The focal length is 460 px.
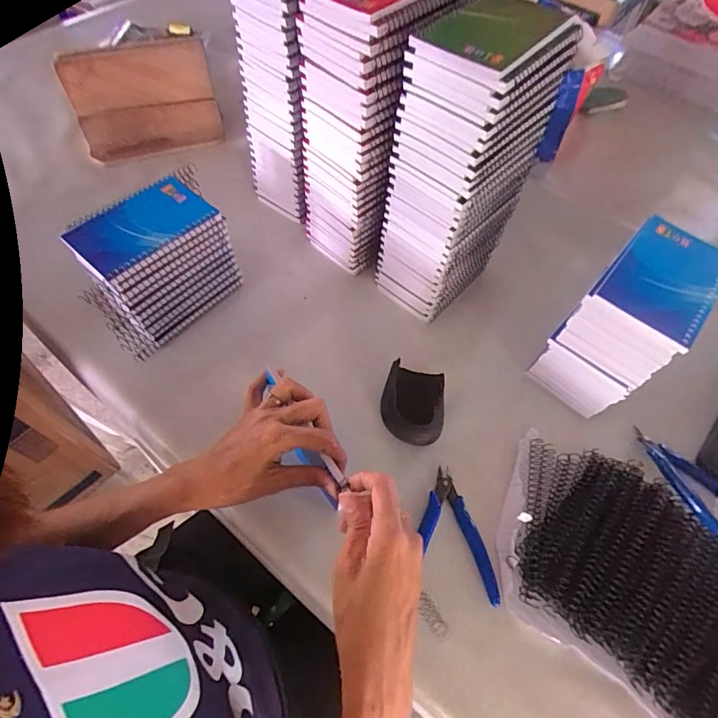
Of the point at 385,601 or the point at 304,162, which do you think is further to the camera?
the point at 304,162

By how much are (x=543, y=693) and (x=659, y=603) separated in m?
0.124

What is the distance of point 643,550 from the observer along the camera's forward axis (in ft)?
1.320

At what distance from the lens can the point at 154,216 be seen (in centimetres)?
45.6

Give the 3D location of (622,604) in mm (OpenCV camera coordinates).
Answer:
(221, 206, 383)

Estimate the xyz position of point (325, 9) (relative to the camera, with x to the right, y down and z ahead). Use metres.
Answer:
(-0.026, -0.273, 0.356)

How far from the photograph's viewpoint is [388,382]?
0.485 metres

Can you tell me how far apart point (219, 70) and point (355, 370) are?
609mm

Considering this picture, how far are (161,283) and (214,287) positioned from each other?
71 mm

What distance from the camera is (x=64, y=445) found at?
1.768ft

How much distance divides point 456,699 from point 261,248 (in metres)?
0.520

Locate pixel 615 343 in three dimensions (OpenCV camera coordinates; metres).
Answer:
(0.222, -0.013, 0.395)

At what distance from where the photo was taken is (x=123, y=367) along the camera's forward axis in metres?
0.481

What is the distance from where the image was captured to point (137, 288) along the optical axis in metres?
0.433

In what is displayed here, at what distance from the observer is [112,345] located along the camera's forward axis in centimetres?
49.1

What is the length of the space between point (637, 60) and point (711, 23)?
4.15 inches

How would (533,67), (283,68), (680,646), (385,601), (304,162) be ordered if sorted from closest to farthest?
1. (385,601)
2. (533,67)
3. (680,646)
4. (283,68)
5. (304,162)

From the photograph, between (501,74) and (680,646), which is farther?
(680,646)

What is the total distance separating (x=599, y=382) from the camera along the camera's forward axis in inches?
17.13

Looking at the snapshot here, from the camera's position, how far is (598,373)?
0.427 metres

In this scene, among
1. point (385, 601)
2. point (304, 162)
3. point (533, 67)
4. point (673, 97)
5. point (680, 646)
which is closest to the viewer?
point (385, 601)

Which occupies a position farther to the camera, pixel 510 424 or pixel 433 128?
pixel 510 424

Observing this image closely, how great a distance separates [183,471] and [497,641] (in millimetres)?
296
